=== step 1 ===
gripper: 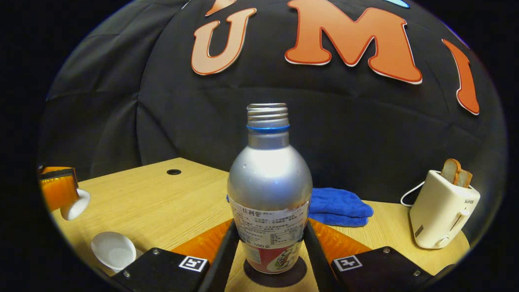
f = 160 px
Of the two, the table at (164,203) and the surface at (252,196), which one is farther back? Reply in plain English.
The table at (164,203) is the farther one.
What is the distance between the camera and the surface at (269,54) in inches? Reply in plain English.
Approximately 13.1 in.
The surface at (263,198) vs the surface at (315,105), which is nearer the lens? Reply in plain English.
The surface at (263,198) is the nearer one.
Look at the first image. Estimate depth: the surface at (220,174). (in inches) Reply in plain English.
Estimated at 18.5 in.
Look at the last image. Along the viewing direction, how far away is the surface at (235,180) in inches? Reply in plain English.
The depth is 3.4 in.
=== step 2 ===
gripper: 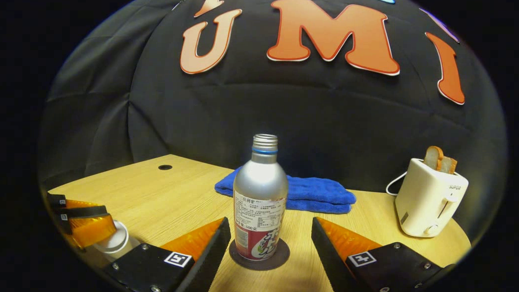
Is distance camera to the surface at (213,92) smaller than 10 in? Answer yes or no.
no
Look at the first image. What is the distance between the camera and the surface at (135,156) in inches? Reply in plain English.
Its depth is about 23.7 in.
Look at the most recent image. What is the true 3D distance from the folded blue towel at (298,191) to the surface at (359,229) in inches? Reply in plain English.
Straight line: 6.3 in.
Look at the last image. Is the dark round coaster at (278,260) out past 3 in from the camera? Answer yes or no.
yes
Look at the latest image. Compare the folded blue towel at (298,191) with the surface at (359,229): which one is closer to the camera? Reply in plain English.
The surface at (359,229) sits closer.
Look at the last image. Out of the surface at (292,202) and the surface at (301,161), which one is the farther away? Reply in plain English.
It would be the surface at (301,161).
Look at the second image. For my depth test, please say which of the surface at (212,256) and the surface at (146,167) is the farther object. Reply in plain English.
The surface at (146,167) is farther.
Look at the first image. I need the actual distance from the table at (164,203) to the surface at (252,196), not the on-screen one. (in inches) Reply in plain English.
The distance is about 11.8 in.
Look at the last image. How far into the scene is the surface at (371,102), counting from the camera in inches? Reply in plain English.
About 11.4 in from the camera.
